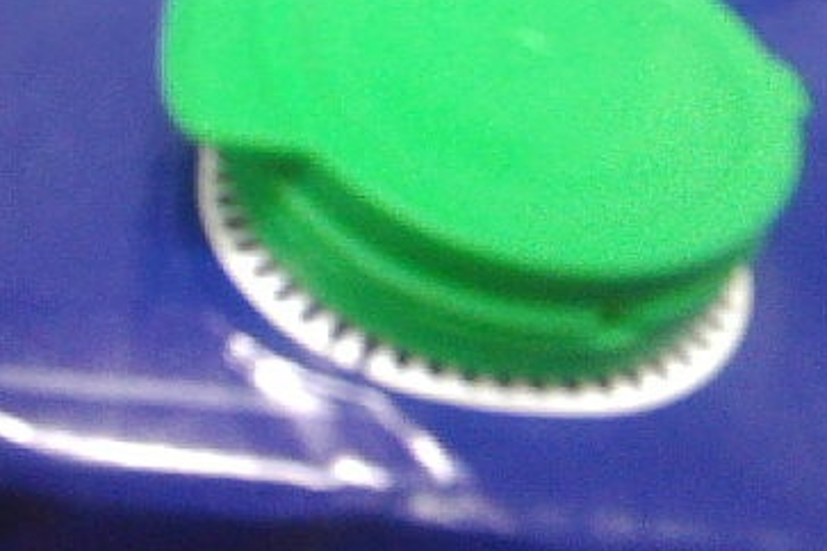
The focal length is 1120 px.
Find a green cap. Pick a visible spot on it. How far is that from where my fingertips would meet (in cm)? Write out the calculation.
Where the fingertips would meet: pixel (253, 441), depth ≈ 11.6 cm
Green cap: pixel (495, 128), depth ≈ 5.6 cm
Forward = object depth − fingertip depth = 5.6 − 11.6 = -6.0 cm
Right of the fingertips ≈ 1.2 cm
Down from the fingertips ≈ -3.3 cm
Straight-line distance = √(forward² + right² + down²) = √((-6.0)² + 1.2² + (-3.3)²) = 7.0 cm
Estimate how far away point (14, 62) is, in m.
0.065
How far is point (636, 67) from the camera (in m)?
0.061
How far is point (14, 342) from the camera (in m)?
0.053
